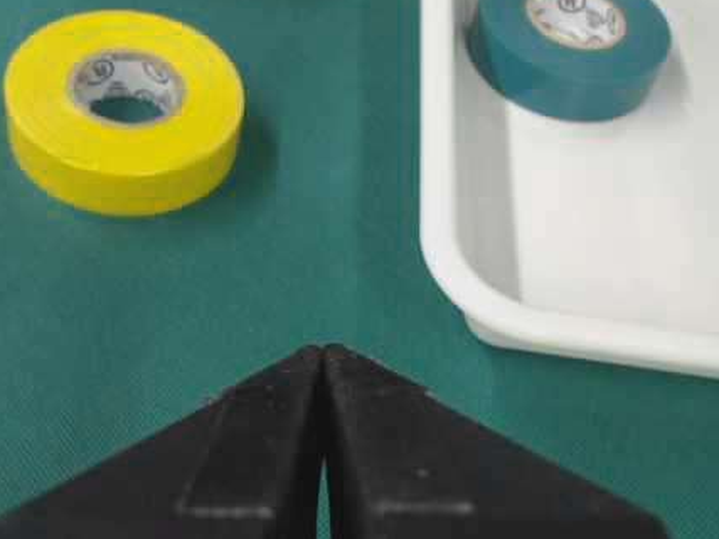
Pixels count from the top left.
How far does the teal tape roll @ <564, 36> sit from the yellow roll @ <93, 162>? 175 mm
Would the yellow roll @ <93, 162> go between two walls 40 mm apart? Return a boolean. False
